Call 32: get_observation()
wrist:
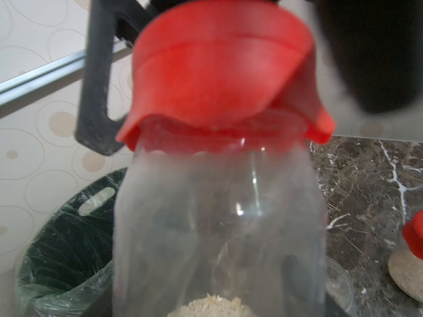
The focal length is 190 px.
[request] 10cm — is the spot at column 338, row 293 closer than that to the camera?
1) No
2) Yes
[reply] 1
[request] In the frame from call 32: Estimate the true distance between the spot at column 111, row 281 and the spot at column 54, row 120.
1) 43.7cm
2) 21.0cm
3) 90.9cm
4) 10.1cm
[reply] 1
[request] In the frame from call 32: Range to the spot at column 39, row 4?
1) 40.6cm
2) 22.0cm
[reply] 1
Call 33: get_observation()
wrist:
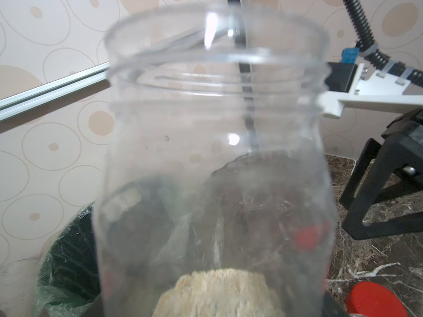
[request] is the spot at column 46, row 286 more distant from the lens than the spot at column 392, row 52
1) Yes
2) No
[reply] 2
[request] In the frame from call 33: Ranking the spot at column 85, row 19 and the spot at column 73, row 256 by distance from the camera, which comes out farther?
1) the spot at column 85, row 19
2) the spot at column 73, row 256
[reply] 1
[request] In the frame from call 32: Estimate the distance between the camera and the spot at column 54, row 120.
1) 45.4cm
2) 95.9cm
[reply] 1
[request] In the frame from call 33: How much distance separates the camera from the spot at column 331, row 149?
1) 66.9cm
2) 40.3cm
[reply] 1
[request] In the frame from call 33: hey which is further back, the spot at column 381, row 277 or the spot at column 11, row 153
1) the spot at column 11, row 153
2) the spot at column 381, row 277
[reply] 1
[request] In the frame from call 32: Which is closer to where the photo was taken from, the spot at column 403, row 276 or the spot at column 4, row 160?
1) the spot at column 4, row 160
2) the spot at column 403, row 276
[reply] 2
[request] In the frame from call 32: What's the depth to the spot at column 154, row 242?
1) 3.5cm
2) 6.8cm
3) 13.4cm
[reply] 2
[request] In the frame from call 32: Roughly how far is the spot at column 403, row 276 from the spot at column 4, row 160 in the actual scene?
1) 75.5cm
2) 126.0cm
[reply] 1
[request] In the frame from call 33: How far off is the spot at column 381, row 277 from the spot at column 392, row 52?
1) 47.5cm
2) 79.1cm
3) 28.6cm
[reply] 1
